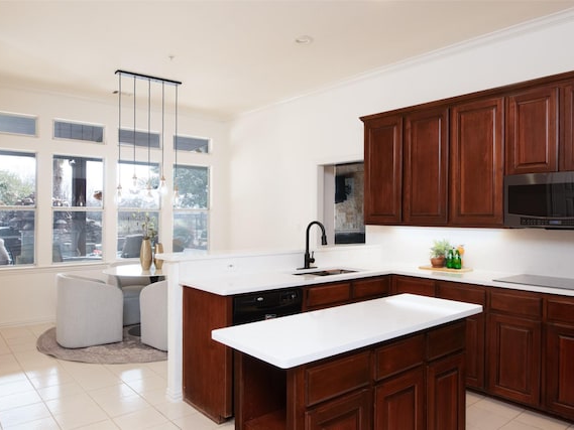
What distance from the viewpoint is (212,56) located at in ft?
14.9

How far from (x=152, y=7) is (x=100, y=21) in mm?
618

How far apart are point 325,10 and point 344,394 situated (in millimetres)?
3013

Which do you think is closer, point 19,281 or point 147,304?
point 147,304

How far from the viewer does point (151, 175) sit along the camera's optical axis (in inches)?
265

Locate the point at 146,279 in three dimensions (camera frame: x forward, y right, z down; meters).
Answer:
(5.88, -1.95, 0.90)

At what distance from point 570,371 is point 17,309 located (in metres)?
6.15

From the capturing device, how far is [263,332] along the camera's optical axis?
1.88 m

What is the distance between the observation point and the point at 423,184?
400 centimetres

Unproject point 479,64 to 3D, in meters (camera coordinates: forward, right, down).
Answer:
(4.01, 1.88, -1.46)

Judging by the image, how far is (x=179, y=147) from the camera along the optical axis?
7000 millimetres

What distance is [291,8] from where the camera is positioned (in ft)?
11.3

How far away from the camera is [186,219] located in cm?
709

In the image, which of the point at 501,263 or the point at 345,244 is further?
the point at 345,244

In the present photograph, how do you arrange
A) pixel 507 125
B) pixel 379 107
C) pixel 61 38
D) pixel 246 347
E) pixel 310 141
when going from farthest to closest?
pixel 310 141 → pixel 379 107 → pixel 61 38 → pixel 507 125 → pixel 246 347

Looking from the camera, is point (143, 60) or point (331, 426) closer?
point (331, 426)

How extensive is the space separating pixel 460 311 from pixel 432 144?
82.8 inches

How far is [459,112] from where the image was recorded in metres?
3.73

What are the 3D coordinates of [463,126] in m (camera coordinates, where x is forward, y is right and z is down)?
(3.71, 1.59, -0.80)

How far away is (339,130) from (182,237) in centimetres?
328

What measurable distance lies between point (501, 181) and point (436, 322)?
6.20 ft

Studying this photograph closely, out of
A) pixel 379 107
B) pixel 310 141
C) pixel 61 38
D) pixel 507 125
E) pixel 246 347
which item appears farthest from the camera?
pixel 310 141

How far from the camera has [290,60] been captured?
15.2ft
